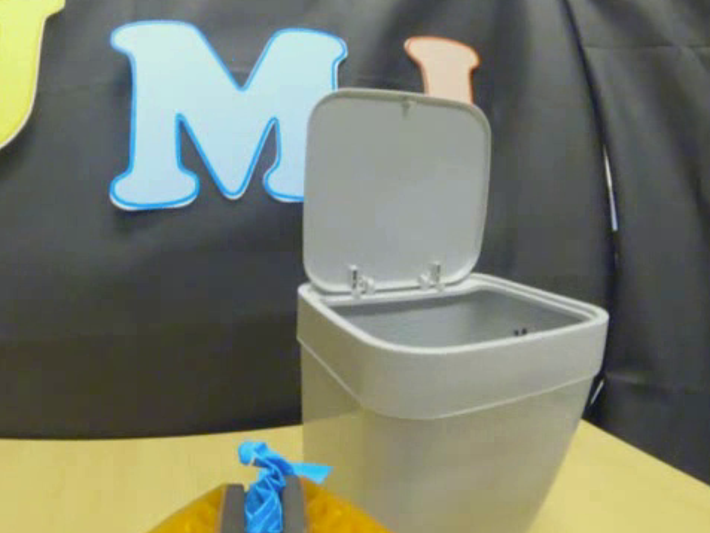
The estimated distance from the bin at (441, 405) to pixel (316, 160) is 25.6 centimeters.
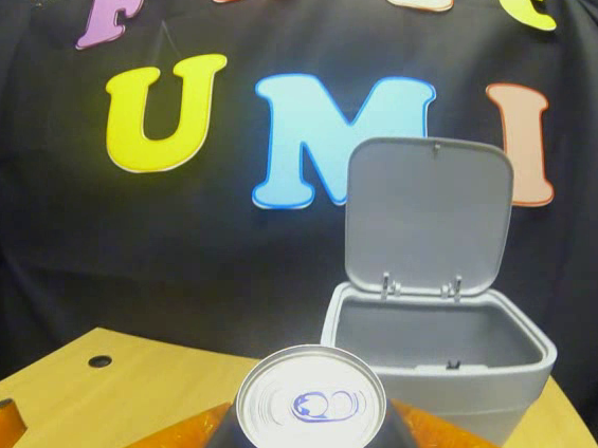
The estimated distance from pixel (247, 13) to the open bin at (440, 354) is 85.5 centimeters.
